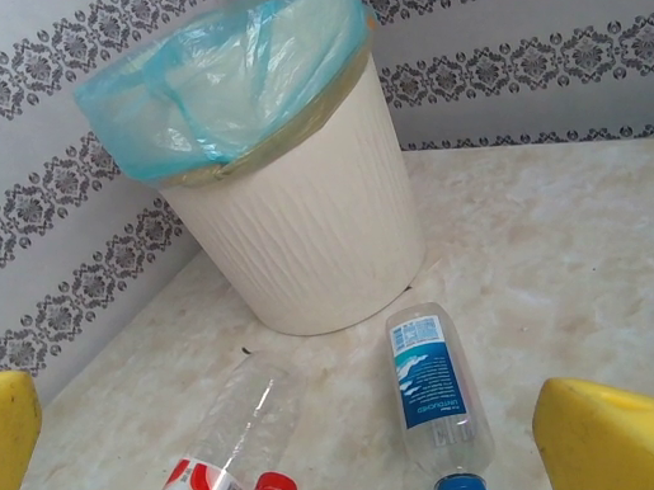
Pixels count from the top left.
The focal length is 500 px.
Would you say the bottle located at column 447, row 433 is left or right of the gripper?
Right
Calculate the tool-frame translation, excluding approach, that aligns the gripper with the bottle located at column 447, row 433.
10.3 cm to the right and 18.9 cm down
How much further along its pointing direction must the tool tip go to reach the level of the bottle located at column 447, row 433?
15.5 cm
